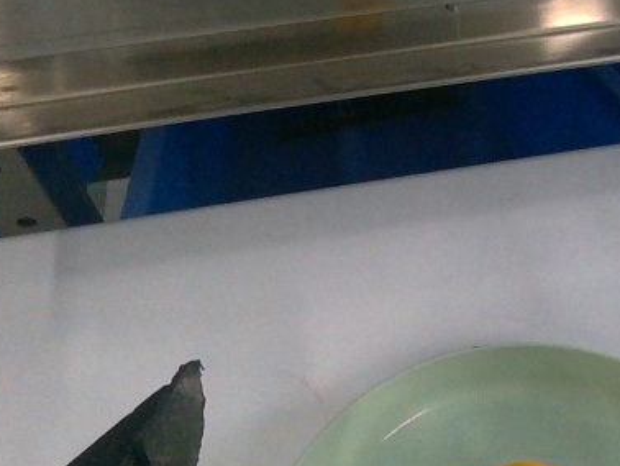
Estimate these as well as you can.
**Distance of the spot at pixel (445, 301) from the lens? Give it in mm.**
273 mm

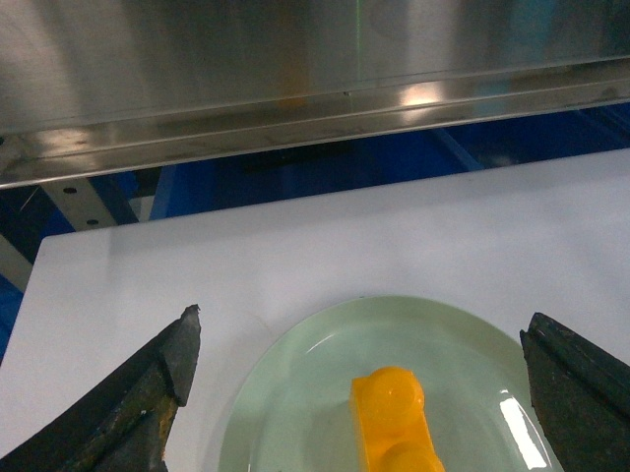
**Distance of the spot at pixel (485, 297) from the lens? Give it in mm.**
264 mm

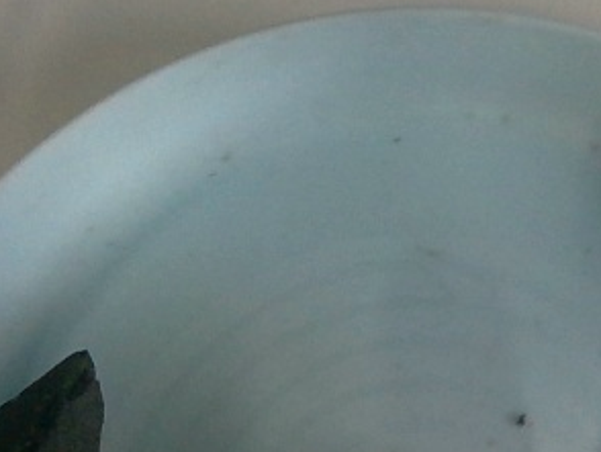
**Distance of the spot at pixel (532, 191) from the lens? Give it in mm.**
147 mm

